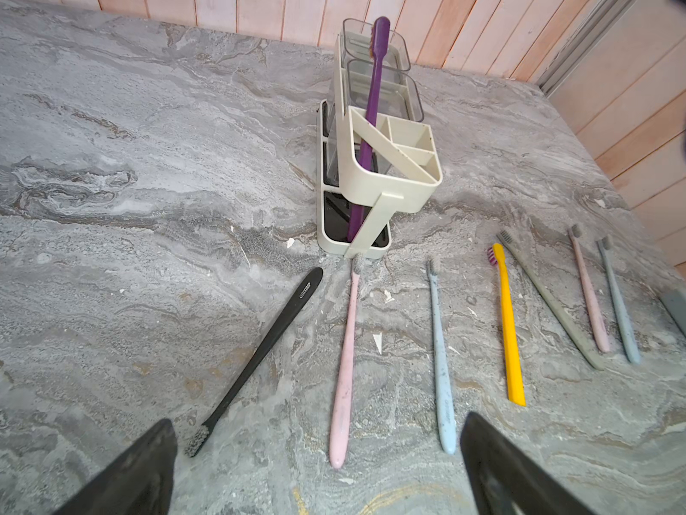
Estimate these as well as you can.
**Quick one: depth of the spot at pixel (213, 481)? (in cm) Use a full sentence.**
The spot at pixel (213, 481) is at a depth of 19.7 cm.

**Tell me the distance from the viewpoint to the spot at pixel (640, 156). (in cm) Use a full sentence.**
The range from the camera to the spot at pixel (640, 156) is 59.7 cm.

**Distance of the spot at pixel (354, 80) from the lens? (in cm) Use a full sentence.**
The camera is separated from the spot at pixel (354, 80) by 29.5 cm.

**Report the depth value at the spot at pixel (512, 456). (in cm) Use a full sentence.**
The camera's distance to the spot at pixel (512, 456) comes out to 7.5 cm.

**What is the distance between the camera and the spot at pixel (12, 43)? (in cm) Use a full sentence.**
The estimated depth of the spot at pixel (12, 43) from the camera is 31.7 cm.

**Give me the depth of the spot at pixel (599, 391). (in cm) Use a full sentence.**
The spot at pixel (599, 391) appears at a camera distance of 34.2 cm.

